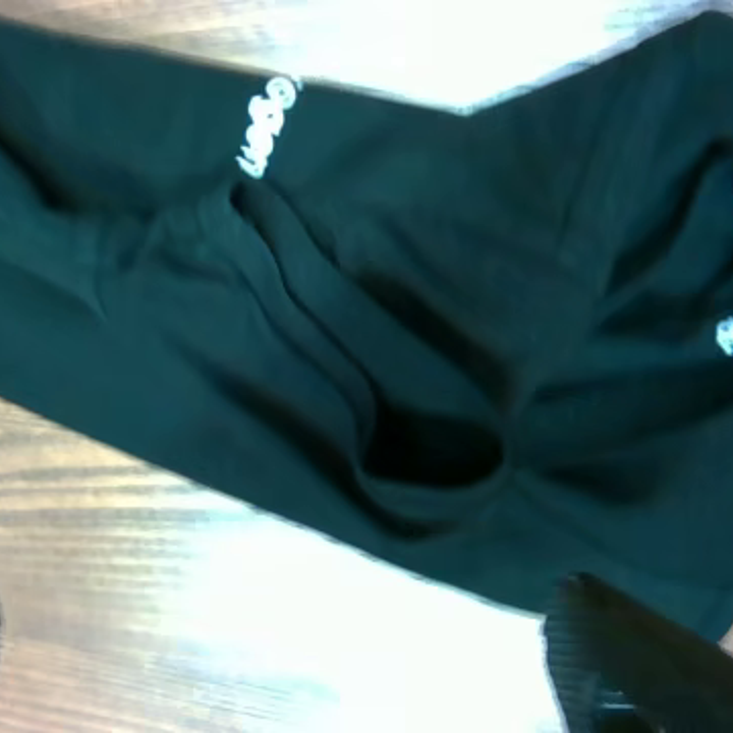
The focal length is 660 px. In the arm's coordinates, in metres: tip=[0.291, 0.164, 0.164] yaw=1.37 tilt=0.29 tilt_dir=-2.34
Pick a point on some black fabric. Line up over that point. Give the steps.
Black fabric: pixel (385, 334)
Going straight down, the gripper lands at: (375, 346)
Error right in the picture ≈ 0.004 m
Error up in the picture ≈ 0.005 m
Picture right, in the arm's axes = (cos(yaw), sin(yaw)) = (cos(1.37), sin(1.37)) = (0.199, 0.980)
Picture up, in the arm's axes = (-sin(yaw), cos(yaw)) = (-0.980, 0.199)
Move = error right × picture right + error up × picture up = 0.004 × (0.199, 0.980) + 0.005 × (-0.980, 0.199) = (-0.004, 0.005) m
New position = tip + move = (0.291, 0.164) + (-0.004, 0.005) = (0.287, 0.169) m
Distance to move = √((-0.004)² + 0.005²) = 0.006 m
Lined up already (within 0.02 m)? 0.006 < 0.02, so yes
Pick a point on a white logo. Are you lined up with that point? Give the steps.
White logo: pixel (267, 104)
Going straight down, the gripper lands at: (375, 346)
Error right in the picture ≈ -0.043 m
Error up in the picture ≈ 0.084 m
Picture right, in the arm's axes = (cos(yaw), sin(yaw)) = (cos(1.37), sin(1.37)) = (0.199, 0.980)
Picture up, in the arm's axes = (-sin(yaw), cos(yaw)) = (-0.980, 0.199)
Move = error right × picture right + error up × picture up = -0.043 × (0.199, 0.980) + 0.084 × (-0.980, 0.199) = (-0.091, -0.025) m
New position = tip + move = (0.291, 0.164) + (-0.091, -0.025) = (0.200, 0.139) m
Distance to move = √((-0.091)² + (-0.025)²) = 0.094 m
Lined up (within 0.02 m)? 0.094 ≥ 0.02, so no
